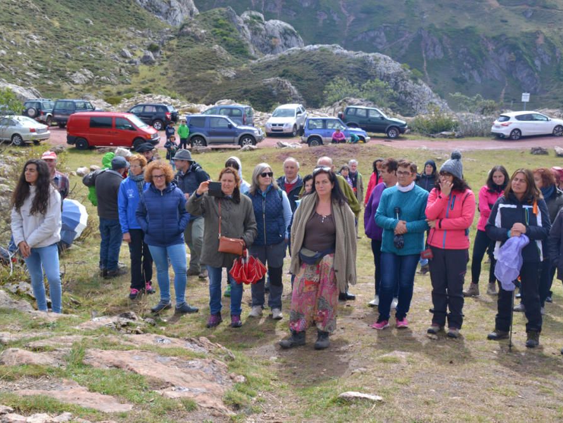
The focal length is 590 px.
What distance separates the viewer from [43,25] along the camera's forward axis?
55.6 meters

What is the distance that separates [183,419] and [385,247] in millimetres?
3050

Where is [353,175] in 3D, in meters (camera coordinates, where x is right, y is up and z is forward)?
(1.28, 0.65, 10.49)

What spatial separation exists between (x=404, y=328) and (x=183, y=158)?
3746 millimetres

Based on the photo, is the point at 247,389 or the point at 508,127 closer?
the point at 247,389

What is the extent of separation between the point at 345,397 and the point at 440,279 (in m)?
2.19

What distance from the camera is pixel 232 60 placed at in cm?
5916

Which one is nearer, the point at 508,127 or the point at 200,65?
the point at 508,127

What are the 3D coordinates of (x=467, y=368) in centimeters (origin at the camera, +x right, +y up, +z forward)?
(164, -139, 516)

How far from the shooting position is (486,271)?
10.1 meters

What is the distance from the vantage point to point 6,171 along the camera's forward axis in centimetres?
1437

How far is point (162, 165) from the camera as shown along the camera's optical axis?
684cm

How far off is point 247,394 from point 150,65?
5448 cm

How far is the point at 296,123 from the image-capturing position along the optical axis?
30.9 meters

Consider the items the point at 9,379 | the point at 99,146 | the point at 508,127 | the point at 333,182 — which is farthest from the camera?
the point at 508,127

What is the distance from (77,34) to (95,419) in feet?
194

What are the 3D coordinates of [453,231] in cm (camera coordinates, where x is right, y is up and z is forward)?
(176, -21, 596)

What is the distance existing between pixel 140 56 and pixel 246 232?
54342 mm

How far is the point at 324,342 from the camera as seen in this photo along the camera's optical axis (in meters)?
5.91

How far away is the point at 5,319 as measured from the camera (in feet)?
18.6

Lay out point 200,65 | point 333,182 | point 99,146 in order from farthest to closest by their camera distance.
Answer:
point 200,65 → point 99,146 → point 333,182

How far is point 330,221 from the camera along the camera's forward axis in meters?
5.70

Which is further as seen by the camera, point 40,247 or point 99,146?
point 99,146
